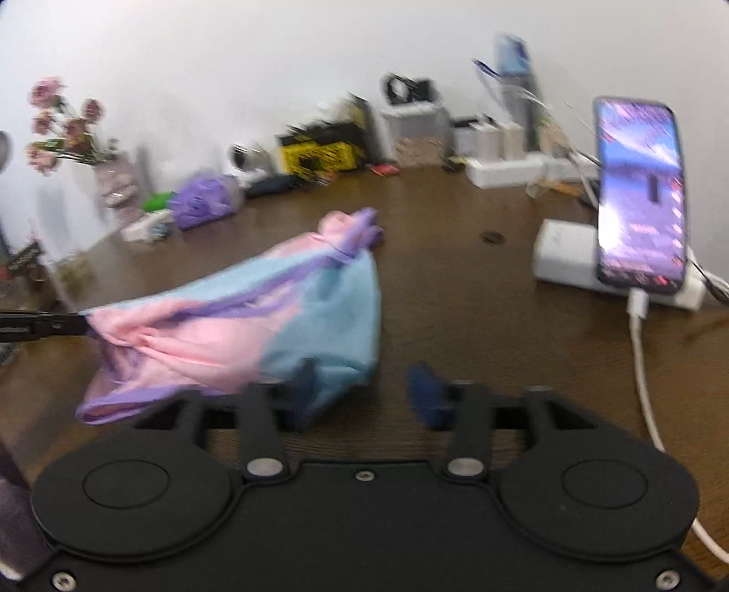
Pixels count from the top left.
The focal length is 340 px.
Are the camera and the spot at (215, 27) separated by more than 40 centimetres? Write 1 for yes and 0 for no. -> 1
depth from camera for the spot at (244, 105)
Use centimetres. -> 71 centimetres
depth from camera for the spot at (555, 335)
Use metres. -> 0.19 metres
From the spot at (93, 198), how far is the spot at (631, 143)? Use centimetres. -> 154 centimetres
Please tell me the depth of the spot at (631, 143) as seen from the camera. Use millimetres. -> 171 millimetres
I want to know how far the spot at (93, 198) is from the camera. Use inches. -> 40 inches
